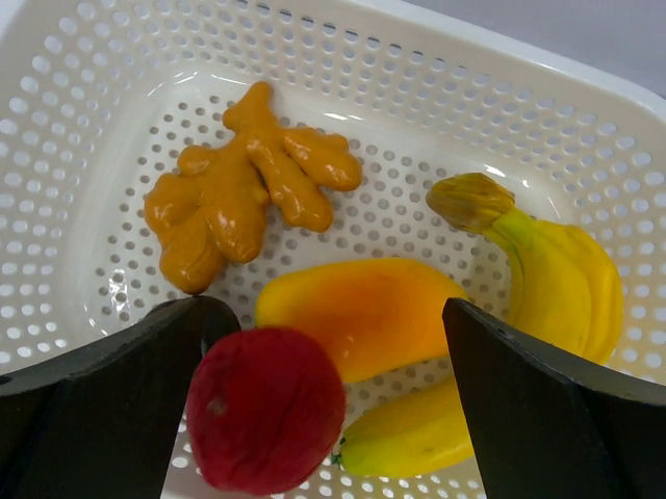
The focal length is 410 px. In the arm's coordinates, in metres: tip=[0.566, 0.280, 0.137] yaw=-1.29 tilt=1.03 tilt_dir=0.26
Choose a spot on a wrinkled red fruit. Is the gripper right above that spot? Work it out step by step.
Wrinkled red fruit: pixel (266, 394)
Spot straight below the gripper: (319, 310)
Gap right in the image ≈ -0.019 m
Gap up in the image ≈ -0.031 m
Image right, in the arm's axes = (cos(yaw), sin(yaw)) = (cos(-1.29), sin(-1.29)) = (0.277, -0.961)
Image up, in the arm's axes = (-sin(yaw), cos(yaw)) = (0.961, 0.277)
Move = gap right · image right + gap up · image up = -0.019 · (0.277, -0.961) + (-0.031) · (0.961, 0.277) = (-0.035, 0.010) m
New position = tip + move = (0.566, 0.280) + (-0.035, 0.010) = (0.531, 0.290) m
Distance to move = √((-0.035)² + 0.010²) = 0.036 m
Lined up (within 0.02 m)? 0.036 ≥ 0.02, so no
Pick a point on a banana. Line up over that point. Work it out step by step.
Banana: pixel (565, 304)
Spot straight below the gripper: (319, 310)
Gap right in the image ≈ 0.118 m
Gap up in the image ≈ 0.004 m
Image right, in the arm's axes = (cos(yaw), sin(yaw)) = (cos(-1.29), sin(-1.29)) = (0.277, -0.961)
Image up, in the arm's axes = (-sin(yaw), cos(yaw)) = (0.961, 0.277)
Move = gap right · image right + gap up · image up = 0.118 · (0.277, -0.961) + 0.004 · (0.961, 0.277) = (0.037, -0.112) m
New position = tip + move = (0.566, 0.280) + (0.037, -0.112) = (0.603, 0.168) m
Distance to move = √(0.037² + (-0.112)²) = 0.118 m
Lined up already (within 0.02 m)? 0.118 ≥ 0.02, so no
